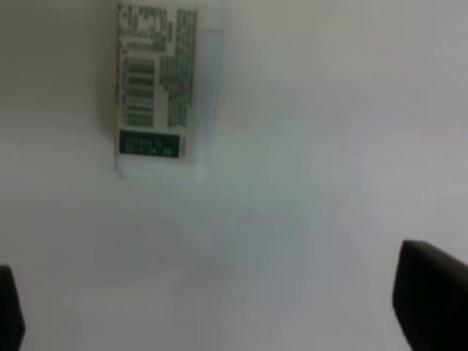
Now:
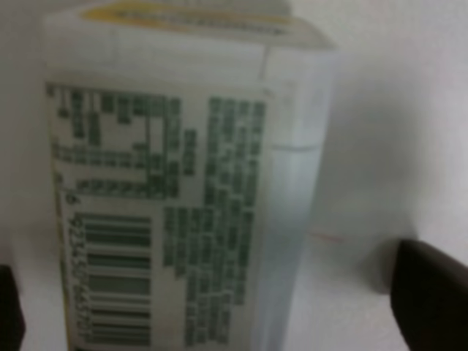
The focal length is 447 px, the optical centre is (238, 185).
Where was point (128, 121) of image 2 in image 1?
[147, 18]
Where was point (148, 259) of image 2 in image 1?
[153, 81]
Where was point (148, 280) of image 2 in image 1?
[152, 91]
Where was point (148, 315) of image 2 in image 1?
[152, 110]
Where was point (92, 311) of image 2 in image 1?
[128, 107]
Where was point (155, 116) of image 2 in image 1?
[157, 16]
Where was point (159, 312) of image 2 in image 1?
[157, 107]
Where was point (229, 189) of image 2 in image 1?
[184, 48]
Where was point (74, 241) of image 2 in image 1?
[123, 72]
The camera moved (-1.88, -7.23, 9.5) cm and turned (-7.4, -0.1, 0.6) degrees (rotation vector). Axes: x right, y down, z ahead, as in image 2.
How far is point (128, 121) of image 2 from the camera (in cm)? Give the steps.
Same point in image 1: (147, 18)
Lens distortion: small
Corrected for the turn = (147, 18) rotated by (7.4, 0.1, -0.6) degrees = (140, -50)
Shift in y = -50 - 121 = -171 px
Pixels from centre = -50 - 185 = -235 px
Depth = (focal length · move down - pixels from centre · move ahead) / shift = (447 · (-7.23) - (-235) · 9.5) / (-171) = (-3231.81 - (-2232.5)) / (-171) = -999.31 / (-171) = 5.8 cm
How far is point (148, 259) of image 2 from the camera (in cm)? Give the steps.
Same point in image 1: (153, 81)
Lens distortion: small
Corrected for the turn = (153, 81) rotated by (7.4, 0.1, -0.6) degrees = (149, 19)
Shift in y = 19 - 259 = -240 px
Pixels from centre = 19 - 185 = -166 px
Depth = (focal length · move down - pixels from centre · move ahead) / shift = (447 · (-7.23) - (-166) · 9.5) / (-240) = (-3231.81 - (-1577)) / (-240) = -1654.81 / (-240) = 6.9 cm
